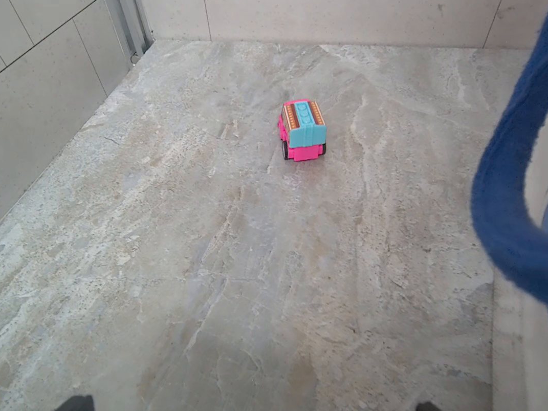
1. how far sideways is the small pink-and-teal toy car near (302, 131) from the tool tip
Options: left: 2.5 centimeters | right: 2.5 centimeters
right: 2.5 centimeters
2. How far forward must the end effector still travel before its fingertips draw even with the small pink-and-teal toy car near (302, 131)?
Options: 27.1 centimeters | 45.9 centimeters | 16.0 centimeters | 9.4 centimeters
16.0 centimeters
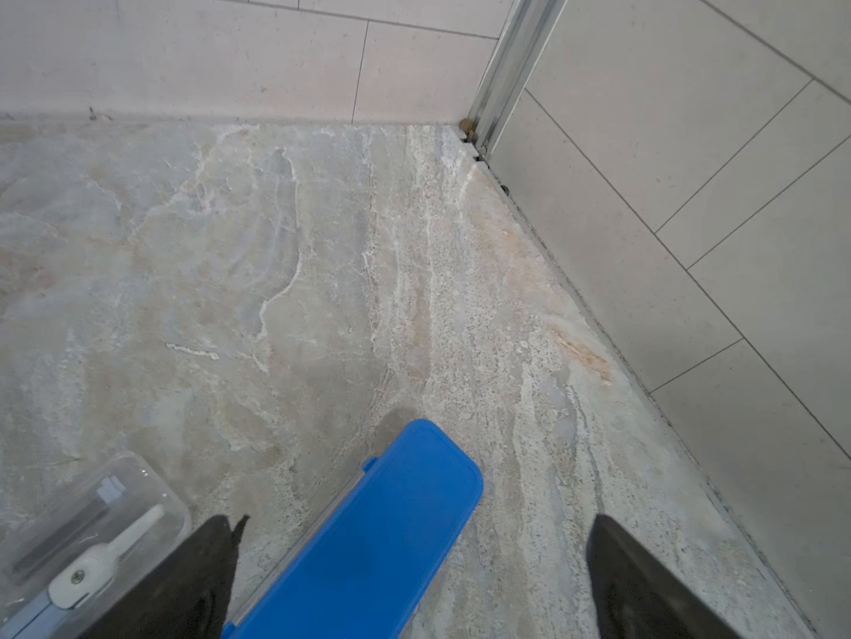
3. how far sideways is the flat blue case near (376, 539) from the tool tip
left: 1.5 centimeters
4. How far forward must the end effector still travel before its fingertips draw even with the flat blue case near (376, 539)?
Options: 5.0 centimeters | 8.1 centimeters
5.0 centimeters
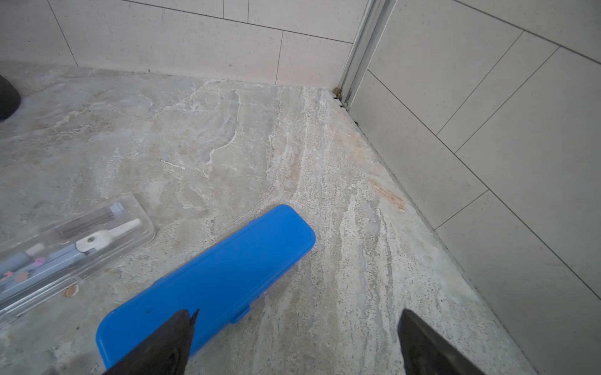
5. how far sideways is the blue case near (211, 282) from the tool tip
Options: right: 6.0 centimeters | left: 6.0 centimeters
left: 6.0 centimeters
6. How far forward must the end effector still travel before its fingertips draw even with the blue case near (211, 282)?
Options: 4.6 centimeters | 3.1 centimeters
4.6 centimeters
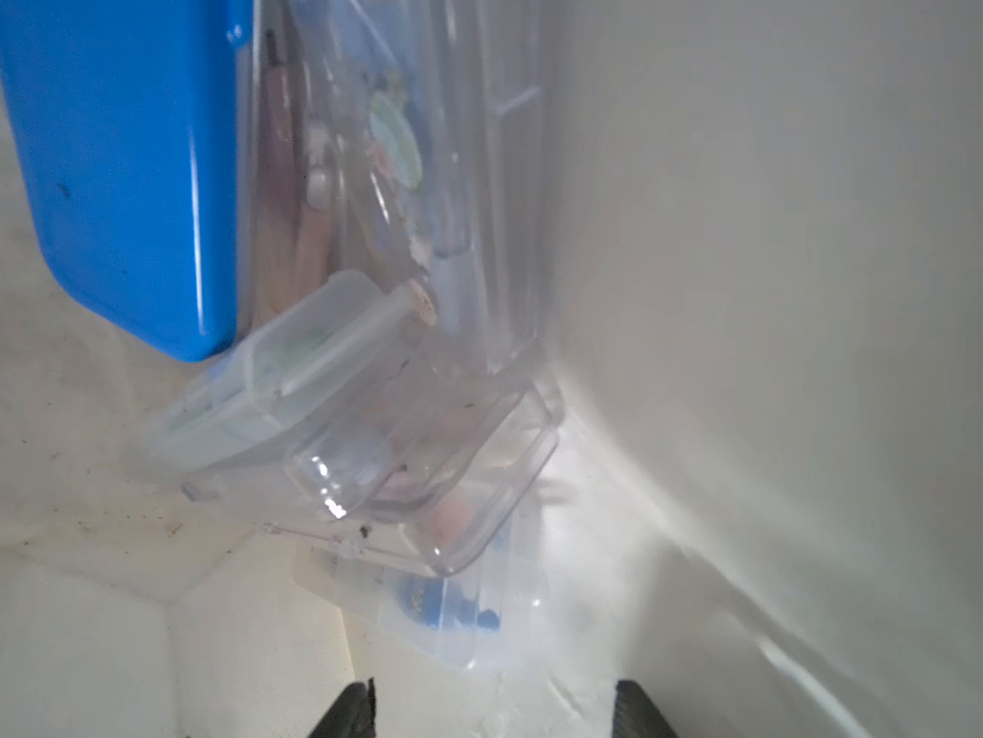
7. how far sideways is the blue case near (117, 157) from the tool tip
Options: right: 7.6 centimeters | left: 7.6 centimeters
left: 7.6 centimeters
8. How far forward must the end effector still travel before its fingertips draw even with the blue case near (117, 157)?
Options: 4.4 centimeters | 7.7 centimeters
4.4 centimeters
